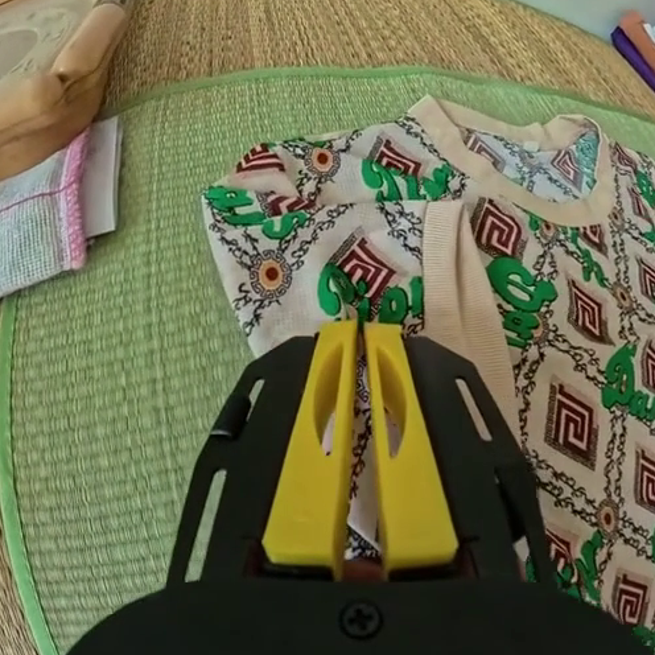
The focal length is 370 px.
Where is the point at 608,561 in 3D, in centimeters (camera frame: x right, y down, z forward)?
(21.9, 18.7, 20.5)

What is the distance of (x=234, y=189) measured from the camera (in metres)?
0.262

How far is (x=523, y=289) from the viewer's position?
0.930 ft

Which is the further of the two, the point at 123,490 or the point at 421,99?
the point at 421,99

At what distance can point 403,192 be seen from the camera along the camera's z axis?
291 millimetres

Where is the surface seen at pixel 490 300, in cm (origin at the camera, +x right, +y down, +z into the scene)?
(12.4, -2.1, 26.6)

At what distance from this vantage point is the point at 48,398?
0.701ft

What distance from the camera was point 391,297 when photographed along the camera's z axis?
253mm

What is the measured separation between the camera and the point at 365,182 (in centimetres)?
28.7

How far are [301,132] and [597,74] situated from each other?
0.656 meters

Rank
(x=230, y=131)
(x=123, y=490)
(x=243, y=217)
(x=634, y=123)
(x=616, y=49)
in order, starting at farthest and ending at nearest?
(x=616, y=49) → (x=634, y=123) → (x=230, y=131) → (x=243, y=217) → (x=123, y=490)

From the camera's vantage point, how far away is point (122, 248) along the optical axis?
0.848 ft

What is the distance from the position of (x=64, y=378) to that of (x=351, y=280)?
21.1 centimetres

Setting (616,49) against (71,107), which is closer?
(71,107)

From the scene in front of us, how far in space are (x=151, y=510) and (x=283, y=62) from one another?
443 millimetres

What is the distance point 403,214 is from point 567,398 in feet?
0.645

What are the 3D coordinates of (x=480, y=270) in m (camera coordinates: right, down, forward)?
(0.118, -0.046, 0.273)

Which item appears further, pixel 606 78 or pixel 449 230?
pixel 606 78

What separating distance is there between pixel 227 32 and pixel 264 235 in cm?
34.4

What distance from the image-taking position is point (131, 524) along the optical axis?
0.635ft

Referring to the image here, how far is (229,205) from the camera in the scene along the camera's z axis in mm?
255

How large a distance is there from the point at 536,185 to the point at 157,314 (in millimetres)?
369

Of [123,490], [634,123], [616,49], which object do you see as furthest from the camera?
[616,49]
